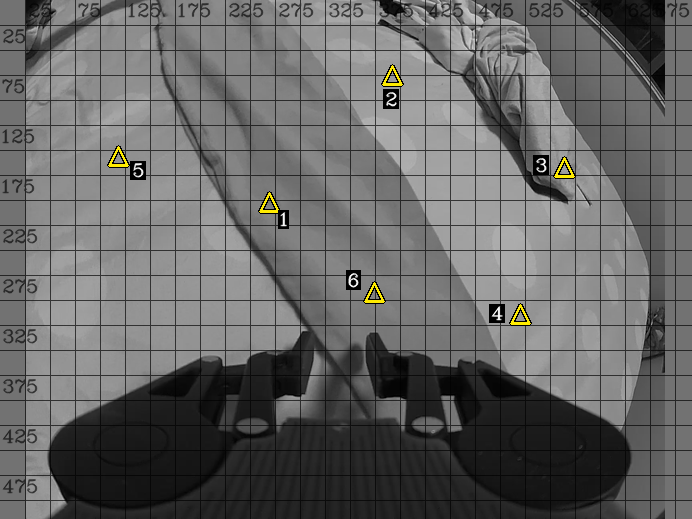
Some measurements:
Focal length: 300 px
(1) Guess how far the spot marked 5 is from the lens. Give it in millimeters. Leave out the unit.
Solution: 179
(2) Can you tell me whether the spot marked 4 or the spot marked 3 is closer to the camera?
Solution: spot marked 4
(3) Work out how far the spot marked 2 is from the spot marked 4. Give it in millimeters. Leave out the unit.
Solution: 320
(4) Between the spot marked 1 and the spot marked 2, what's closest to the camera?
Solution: spot marked 1
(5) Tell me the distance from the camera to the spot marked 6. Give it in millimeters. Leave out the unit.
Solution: 205
